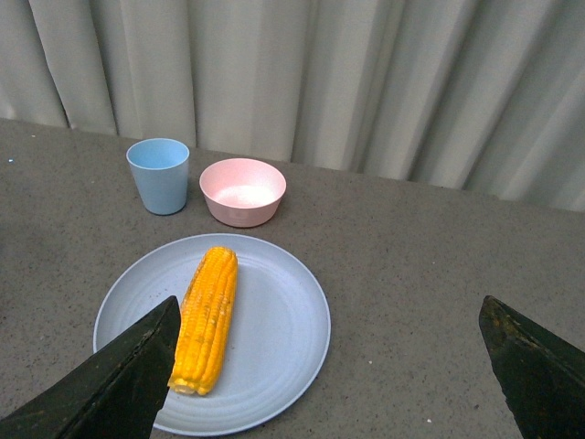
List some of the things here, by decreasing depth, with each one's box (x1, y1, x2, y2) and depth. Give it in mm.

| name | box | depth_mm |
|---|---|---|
| pink bowl | [199, 158, 286, 228] | 552 |
| blue cup | [126, 138, 189, 215] | 502 |
| light blue plate | [93, 234, 331, 436] | 370 |

